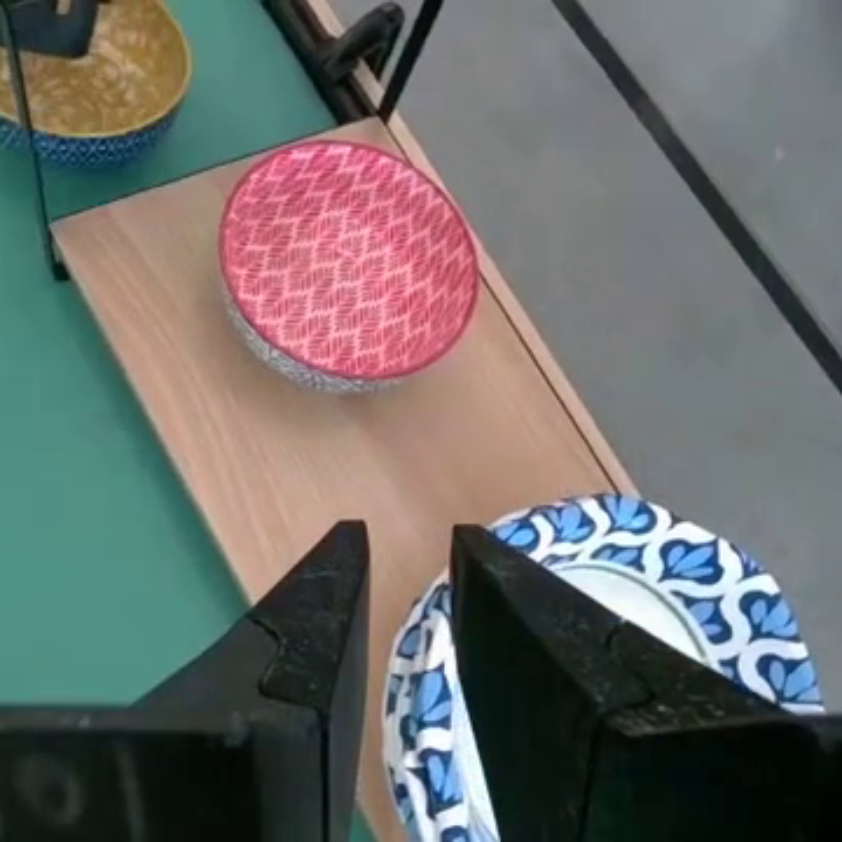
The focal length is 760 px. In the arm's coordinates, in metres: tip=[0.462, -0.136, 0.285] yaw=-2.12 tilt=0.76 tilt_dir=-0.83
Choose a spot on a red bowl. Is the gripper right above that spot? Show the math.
Red bowl: at (349, 253)
Where the gripper would land: (211, 664)
Gap right in the image: about 0.049 m
Gap up in the image: about 0.194 m
Image right, in the arm's axes = (cos(yaw), sin(yaw)) = (cos(-2.12), sin(-2.12)) = (-0.522, -0.853)
Image up, in the arm's axes = (-sin(yaw), cos(yaw)) = (0.853, -0.522)
Move = gap right * image right + gap up * image up = 0.049 * (-0.522, -0.853) + 0.194 * (0.853, -0.522) = (0.140, -0.143) m
New position = tip + move = (0.462, -0.136) + (0.140, -0.143) = (0.602, -0.279) m
Length of the move = sqrt(0.140^2 + (-0.143)^2) = 0.200 m
Lined up (within 0.02 m)? 0.200 >= 0.02, so no
